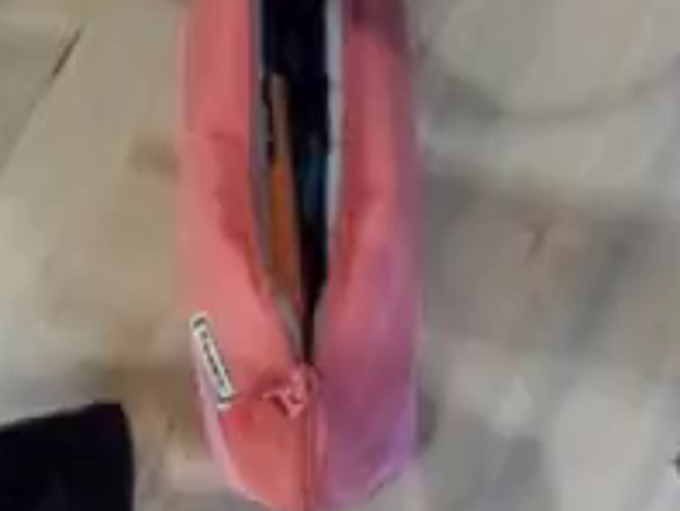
Question: What's the depth to the bag at (305, 198)?
Answer: 461mm

Question: How far into the scene is pixel (377, 91), counting from the camera?
Answer: 451mm

Question: How far from the camera would you say pixel (264, 478) is?
Answer: 465mm

Question: what depth is pixel (146, 201) at
Answer: 523mm

Question: What's the camera depth reading for pixel (529, 229)?
Answer: 538mm

Question: What distance is pixel (636, 481) from the camera at?
Answer: 523mm

